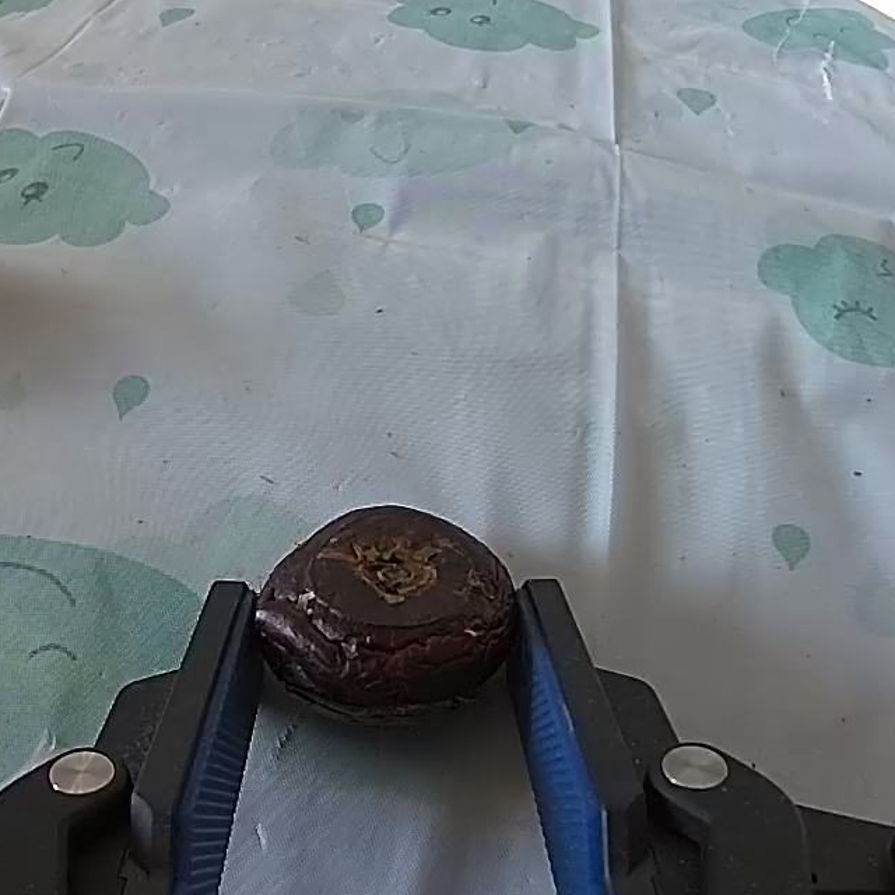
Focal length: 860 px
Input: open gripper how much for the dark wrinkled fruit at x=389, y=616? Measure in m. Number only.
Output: 0.031
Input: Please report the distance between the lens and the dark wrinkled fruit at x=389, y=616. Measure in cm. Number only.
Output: 10.7
